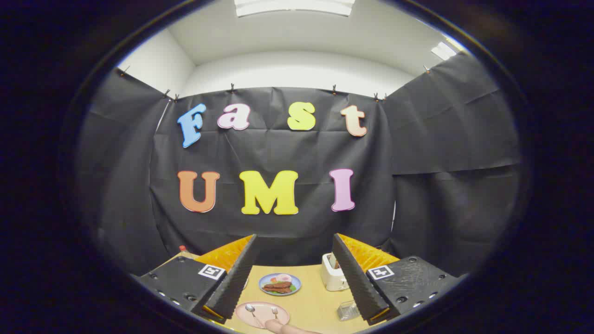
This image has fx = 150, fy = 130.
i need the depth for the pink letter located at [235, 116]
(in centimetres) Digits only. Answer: 99.7
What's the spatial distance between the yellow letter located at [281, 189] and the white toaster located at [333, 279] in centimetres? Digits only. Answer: 64.8
